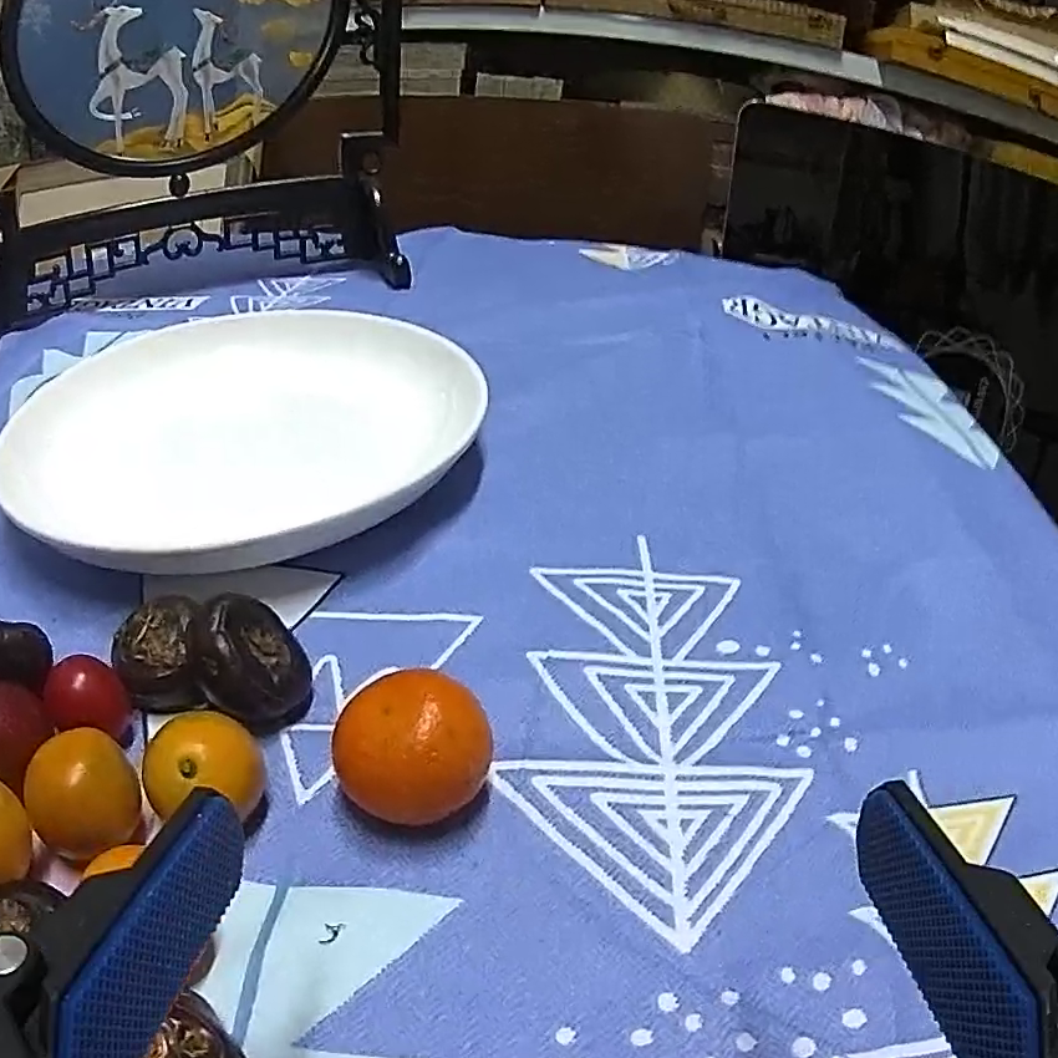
If you measured straight from the lone orange at (411, 747) to the framed deer screen at (169, 20) with a ruler, what would you get?
Answer: Around 63.3 centimeters.
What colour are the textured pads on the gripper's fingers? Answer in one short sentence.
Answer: The gripper's finger pads are dark blue.
How wide is the lone orange at (411, 747) from the gripper's point of view?
Answer: Around 4.5 centimeters.
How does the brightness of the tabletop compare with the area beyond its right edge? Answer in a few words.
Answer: Tabletop bright, area beyond much darker.
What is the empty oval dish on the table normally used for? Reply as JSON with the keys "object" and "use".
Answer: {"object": "oval dish", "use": "holding or serving food"}
